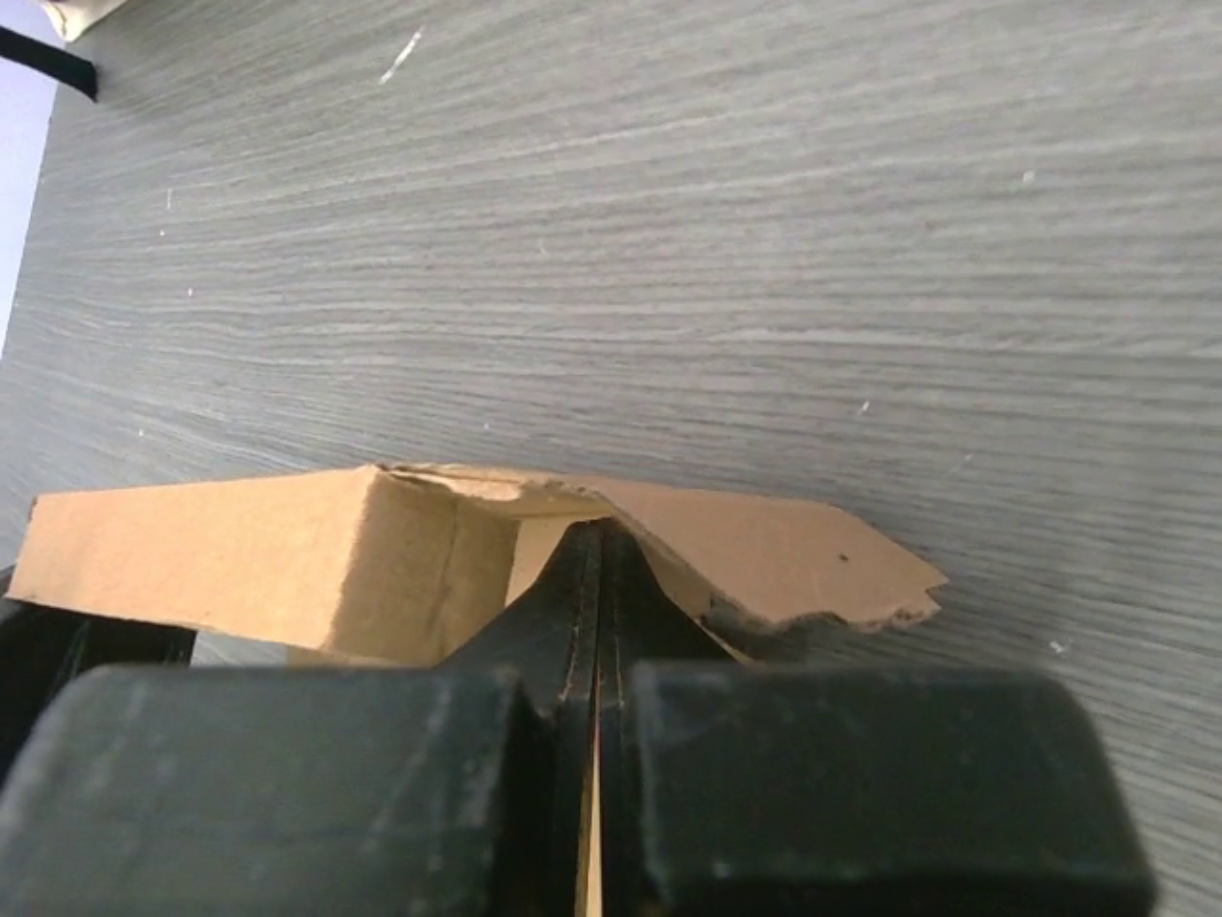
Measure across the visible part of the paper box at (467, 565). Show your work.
Physical size ≈ 18.7 cm
Edges: (18, 565), (930, 565)
Size in the image = 930 - 18 = 912 px
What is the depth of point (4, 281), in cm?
53.4
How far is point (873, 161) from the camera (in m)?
0.150
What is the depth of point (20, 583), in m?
0.158
